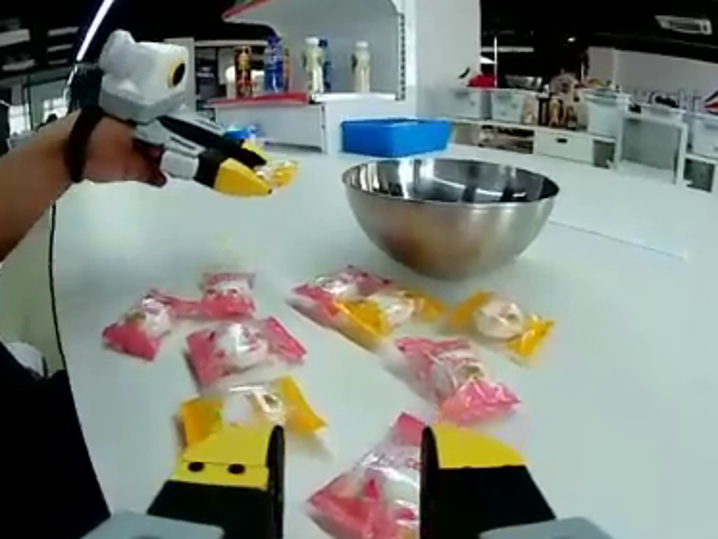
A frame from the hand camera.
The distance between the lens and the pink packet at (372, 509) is 5.7 in.
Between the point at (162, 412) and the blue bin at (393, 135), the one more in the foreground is the point at (162, 412).
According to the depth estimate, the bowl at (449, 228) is 11.4 in from the camera.
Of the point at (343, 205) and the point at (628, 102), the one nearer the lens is the point at (343, 205).
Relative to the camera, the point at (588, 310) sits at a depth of 12.0 in.
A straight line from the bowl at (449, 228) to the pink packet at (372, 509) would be 7.9 in long.
